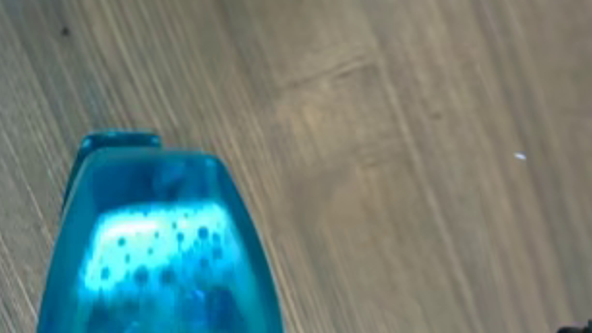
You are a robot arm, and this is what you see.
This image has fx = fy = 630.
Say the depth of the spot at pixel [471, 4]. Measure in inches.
Around 10.1 in.

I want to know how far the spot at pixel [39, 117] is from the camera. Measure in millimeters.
Around 204 mm.

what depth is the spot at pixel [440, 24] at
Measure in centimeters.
Around 25.3 cm.

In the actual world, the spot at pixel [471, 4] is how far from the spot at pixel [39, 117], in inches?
Around 6.8 in.

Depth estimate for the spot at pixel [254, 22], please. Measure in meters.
Around 0.227 m.

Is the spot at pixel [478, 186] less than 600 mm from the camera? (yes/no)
Yes.

